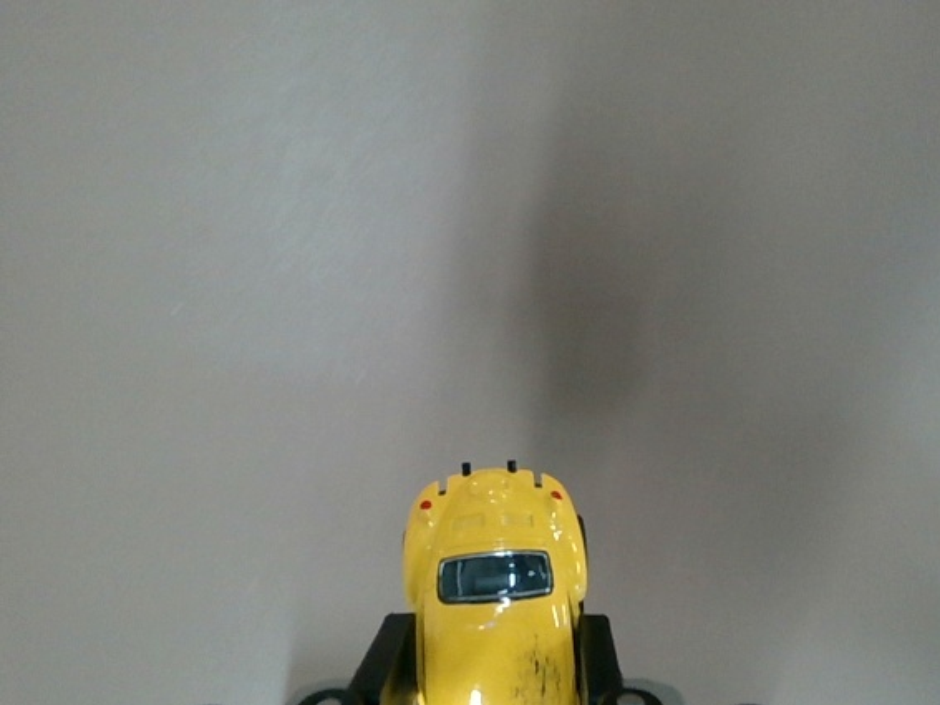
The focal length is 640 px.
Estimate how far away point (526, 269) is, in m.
0.328
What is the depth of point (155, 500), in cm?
34.3
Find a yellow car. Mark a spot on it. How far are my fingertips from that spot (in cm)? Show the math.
Where the fingertips would meet: pixel (495, 648), depth ≈ 16.4 cm
Yellow car: pixel (494, 546), depth ≈ 15.0 cm
Forward = object depth − fingertip depth = 15.0 − 16.4 = -1.4 cm
Right of the fingertips ≈ 0.1 cm
Down from the fingertips ≈ -2.9 cm
Straight-line distance = √(forward² + right² + down²) = √((-1.4)² + 0.1² + (-2.9)²) = 3.2 cm
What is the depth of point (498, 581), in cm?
14.6
